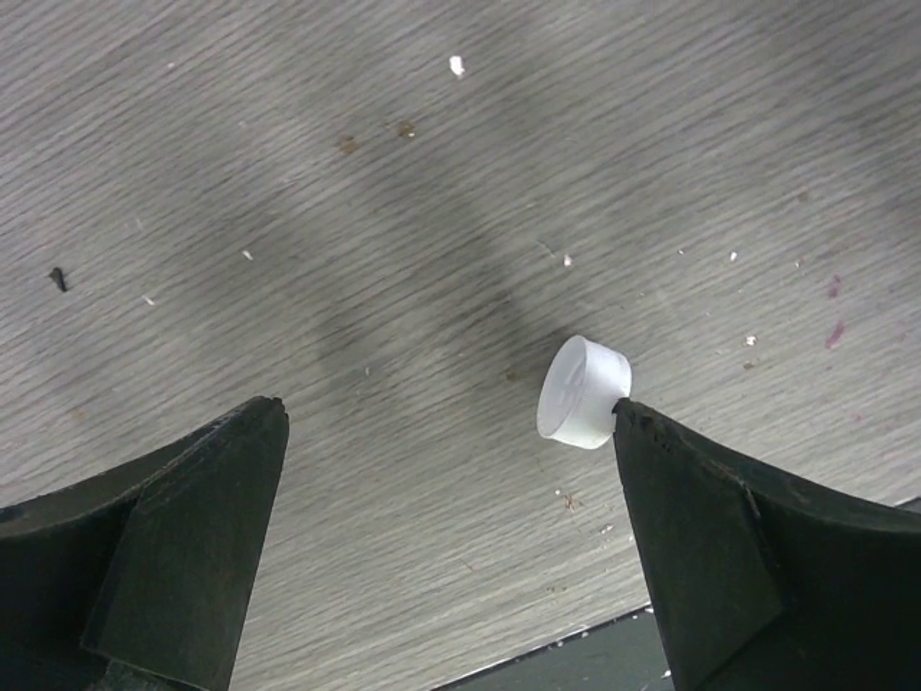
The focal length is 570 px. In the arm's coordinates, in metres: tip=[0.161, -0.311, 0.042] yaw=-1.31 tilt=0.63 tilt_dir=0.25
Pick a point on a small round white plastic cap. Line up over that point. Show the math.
Small round white plastic cap: pixel (590, 377)
Spot straight below the gripper: (449, 382)
Error right in the image ≈ 0.039 m
Error up in the image ≈ 0.009 m
Image right, in the arm's axes = (cos(yaw), sin(yaw)) = (cos(-1.31), sin(-1.31)) = (0.258, -0.966)
Image up, in the arm's axes = (-sin(yaw), cos(yaw)) = (0.966, 0.258)
Move = error right × image right + error up × image up = 0.039 × (0.258, -0.966) + 0.009 × (0.966, 0.258) = (0.019, -0.035) m
New position = tip + move = (0.161, -0.311) + (0.019, -0.035) = (0.180, -0.346) m
Distance to move = √(0.019² + (-0.035)²) = 0.040 m
Already lined up (within 0.02 m)? 0.040 ≥ 0.02, so no
